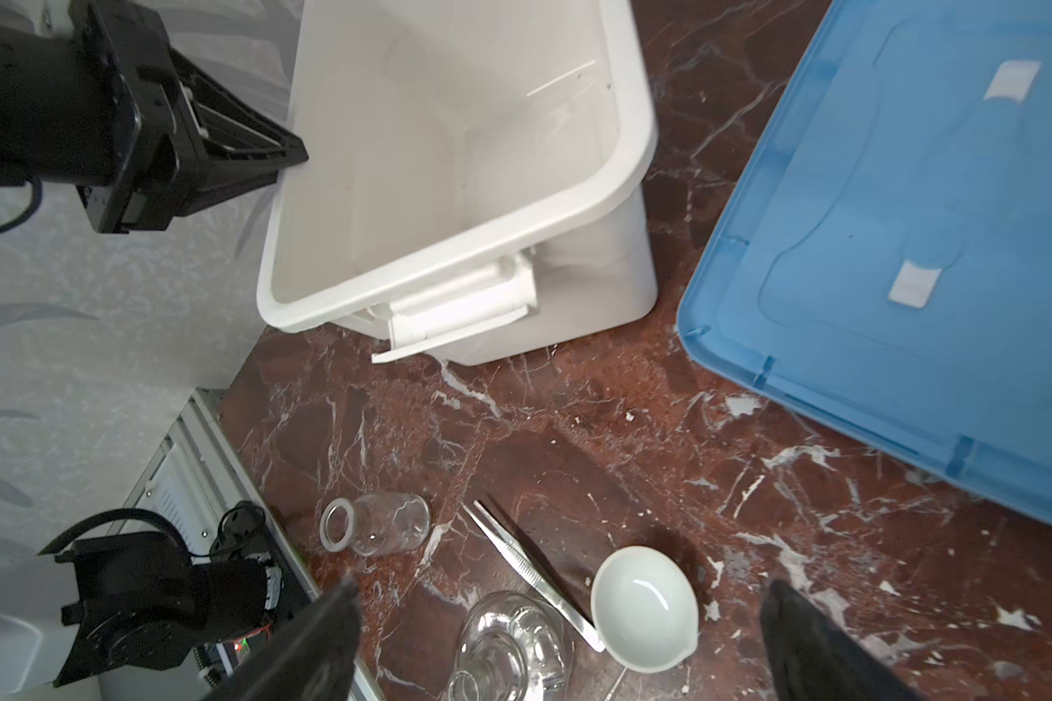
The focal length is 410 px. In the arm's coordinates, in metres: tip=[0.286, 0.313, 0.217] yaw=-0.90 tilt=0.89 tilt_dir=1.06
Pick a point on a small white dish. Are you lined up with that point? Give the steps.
Small white dish: pixel (644, 607)
Going straight down, the gripper lands at: (684, 545)
Error right in the image ≈ -0.027 m
Error up in the image ≈ -0.034 m
Image right, in the arm's axes = (cos(yaw), sin(yaw)) = (cos(-0.90), sin(-0.90)) = (0.622, -0.783)
Image up, in the arm's axes = (-sin(yaw), cos(yaw)) = (0.783, 0.622)
Move = error right * image right + error up * image up = -0.027 * (0.622, -0.783) + (-0.034) * (0.783, 0.622) = (-0.043, 0.000) m
Target = tip + move = (0.286, 0.313) + (-0.043, 0.000) = (0.243, 0.313) m
Length of the move = sqrt((-0.043)^2 + 0.000^2) = 0.043 m
Lined up (within 0.02 m)? 0.043 >= 0.02, so no
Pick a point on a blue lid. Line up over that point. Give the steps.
Blue lid: pixel (918, 288)
Going straight down, the gripper lands at: (684, 545)
Error right in the image ≈ 0.155 m
Error up in the image ≈ 0.140 m
Image right, in the arm's axes = (cos(yaw), sin(yaw)) = (cos(-0.90), sin(-0.90)) = (0.622, -0.783)
Image up, in the arm's axes = (-sin(yaw), cos(yaw)) = (0.783, 0.622)
Move = error right * image right + error up * image up = 0.155 * (0.622, -0.783) + 0.140 * (0.783, 0.622) = (0.206, -0.034) m
Target = tip + move = (0.286, 0.313) + (0.206, -0.034) = (0.492, 0.279) m
Length of the move = sqrt(0.206^2 + (-0.034)^2) = 0.209 m
Lined up before the move (within 0.02 m)? 0.209 >= 0.02, so no
